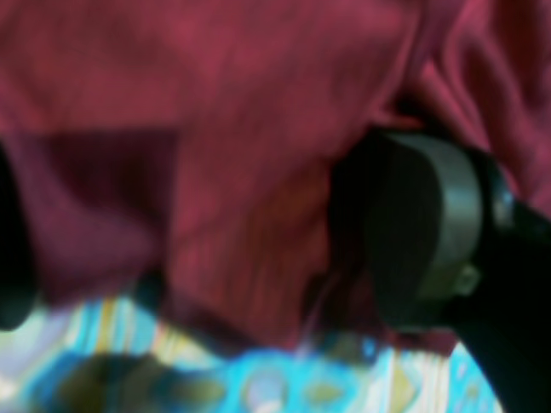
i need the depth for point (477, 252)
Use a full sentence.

From the lens, point (477, 252) is about 8.1 cm away.

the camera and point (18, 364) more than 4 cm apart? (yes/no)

yes

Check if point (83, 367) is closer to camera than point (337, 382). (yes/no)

yes

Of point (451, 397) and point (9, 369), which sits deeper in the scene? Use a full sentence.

Ranking point (451, 397) and point (9, 369) by depth, the farther comes out as point (451, 397).

